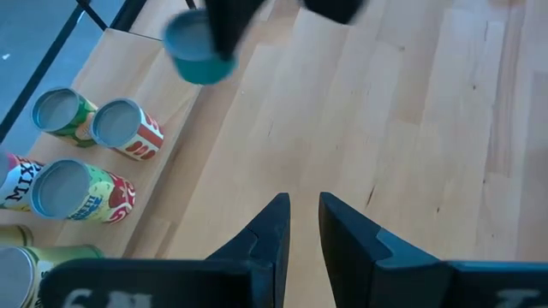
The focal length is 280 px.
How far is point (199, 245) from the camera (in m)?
0.380
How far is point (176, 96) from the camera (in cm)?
40.3
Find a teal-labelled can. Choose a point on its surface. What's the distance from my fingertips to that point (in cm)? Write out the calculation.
Where the fingertips would meet: at (302, 205), depth ≈ 11.0 cm
Teal-labelled can: at (200, 65), depth ≈ 24.1 cm
Forward = object depth − fingertip depth = 24.1 − 11.0 = 13.1 cm
Right of the fingertips ≈ -7.6 cm
Down from the fingertips ≈ -9.9 cm
Distance = √(forward² + right² + down²) = √(13.1² + (-7.6)² + (-9.9)²) = 18.1 cm
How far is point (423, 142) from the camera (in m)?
0.397
